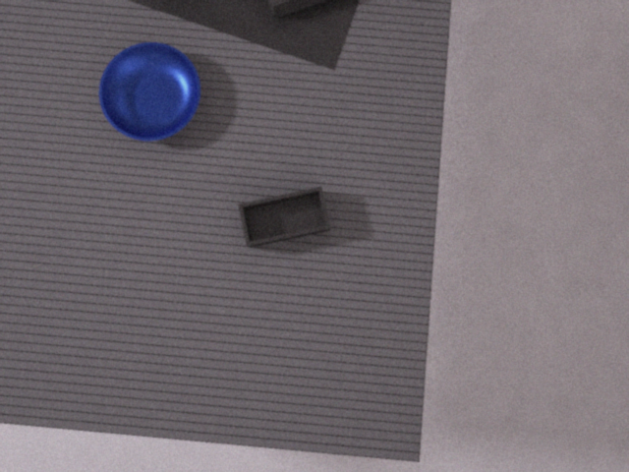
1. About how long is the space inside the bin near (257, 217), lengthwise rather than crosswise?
about 8 cm
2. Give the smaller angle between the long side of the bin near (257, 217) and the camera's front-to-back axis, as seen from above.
about 78°
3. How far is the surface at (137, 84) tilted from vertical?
about 87°
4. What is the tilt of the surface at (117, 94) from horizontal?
about 37°
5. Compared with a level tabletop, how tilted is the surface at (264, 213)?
about 0°
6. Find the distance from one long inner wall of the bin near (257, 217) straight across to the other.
about 3 cm
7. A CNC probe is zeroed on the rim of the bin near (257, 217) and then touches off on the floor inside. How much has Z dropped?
about 2 cm
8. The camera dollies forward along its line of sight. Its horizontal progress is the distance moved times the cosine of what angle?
about 85°
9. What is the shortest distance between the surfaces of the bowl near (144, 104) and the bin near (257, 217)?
about 10 cm
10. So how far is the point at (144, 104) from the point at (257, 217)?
about 17 cm
